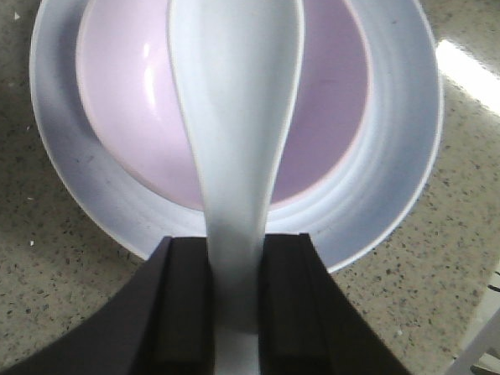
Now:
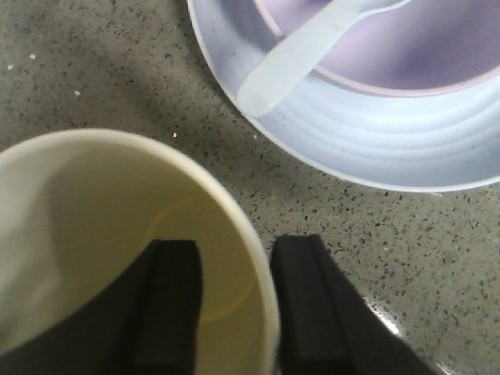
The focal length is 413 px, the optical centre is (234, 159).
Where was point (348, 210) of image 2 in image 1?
hidden
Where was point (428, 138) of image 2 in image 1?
[281, 225]
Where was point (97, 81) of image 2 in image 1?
out of view
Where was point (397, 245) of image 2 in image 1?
hidden
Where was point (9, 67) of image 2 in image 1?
out of view
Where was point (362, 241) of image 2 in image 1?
hidden
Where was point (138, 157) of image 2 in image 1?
out of view
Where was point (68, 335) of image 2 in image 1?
on the gripper
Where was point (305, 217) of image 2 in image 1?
hidden
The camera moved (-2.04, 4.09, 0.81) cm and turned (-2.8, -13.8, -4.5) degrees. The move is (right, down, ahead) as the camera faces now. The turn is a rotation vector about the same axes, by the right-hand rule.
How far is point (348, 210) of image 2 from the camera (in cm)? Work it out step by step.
Match in image 1: hidden, so can't triangulate
Depth ≈ 22.6 cm
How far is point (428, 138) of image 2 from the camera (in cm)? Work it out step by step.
Match in image 1: (281, 225)
Lens distortion: small
Corrected for the turn = (281, 225) rotated by (2.8, 13.8, 4.5) degrees = (381, 215)
Shift in y = 215 - 138 = 77 px
Pixels from centre = 215 - 159 = 56 px
Depth = (focal length × move down - pixels from centre × move ahead) / shift = (413 × 4.09 - 56 × 0.81) / 77 = (1689.17 - 45.36) / 77 = 1643.81 / 77 = 21.3 cm
